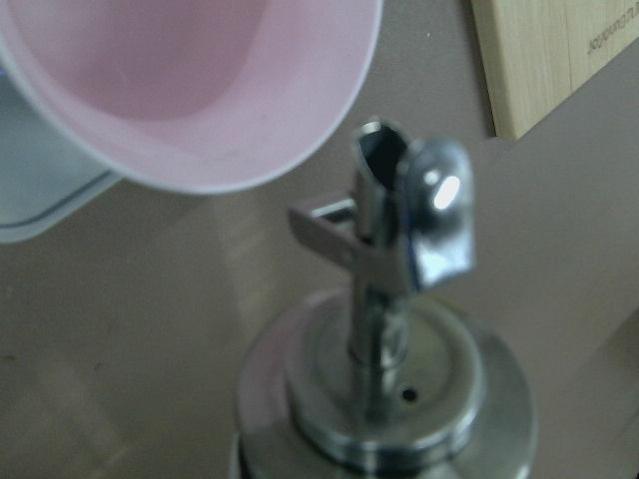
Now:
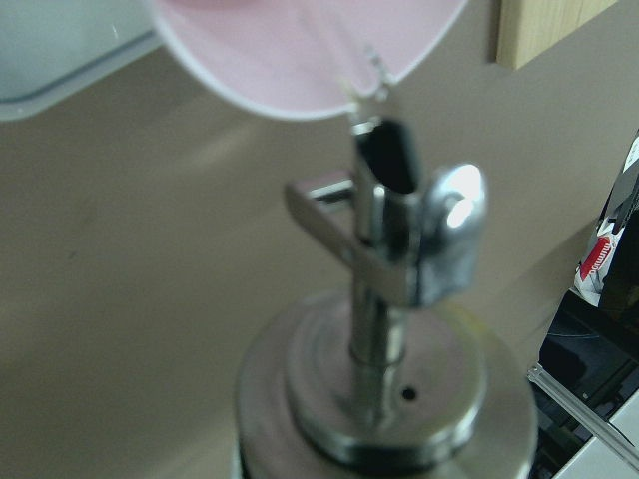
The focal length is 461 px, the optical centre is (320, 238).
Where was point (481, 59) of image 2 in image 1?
[480, 135]
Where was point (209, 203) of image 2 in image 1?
[226, 302]
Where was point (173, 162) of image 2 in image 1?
[186, 266]
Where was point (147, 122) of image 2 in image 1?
[157, 232]
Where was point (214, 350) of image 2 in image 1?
hidden
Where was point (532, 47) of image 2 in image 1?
[529, 116]
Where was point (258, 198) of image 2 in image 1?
[275, 293]
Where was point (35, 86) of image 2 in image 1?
[41, 208]
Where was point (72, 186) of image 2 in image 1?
[92, 298]
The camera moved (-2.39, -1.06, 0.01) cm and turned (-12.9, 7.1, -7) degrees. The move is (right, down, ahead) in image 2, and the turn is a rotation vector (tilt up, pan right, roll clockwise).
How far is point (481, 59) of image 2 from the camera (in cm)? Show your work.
Match in image 1: (480, 135)
Lens distortion: small
With the camera's turn undone = (480, 135) rotated by (12.9, -7.1, 7) degrees = (446, 43)
Shift in x = 446 - 481 = -35 px
Pixels from centre = 446 - 320 = 126 px
Depth = (focal length * move right - pixels from centre * move ahead) / shift = (461 * (-2.39) - 126 * 0.01) / (-35) = (-1101.79 - 1.26) / (-35) = -1103.05 / (-35) = 31.5 cm
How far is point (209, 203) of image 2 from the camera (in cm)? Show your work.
Match in image 1: (226, 302)
Lens distortion: small
With the camera's turn undone = (226, 302) rotated by (12.9, -7.1, 7) degrees = (164, 182)
Shift in x = 164 - 209 = -45 px
Pixels from centre = 164 - 320 = -156 px
Depth = (focal length * move right - pixels from centre * move ahead) / shift = (461 * (-2.39) - (-156) * 0.01) / (-45) = (-1101.79 - (-1.56)) / (-45) = -1100.23 / (-45) = 24.4 cm
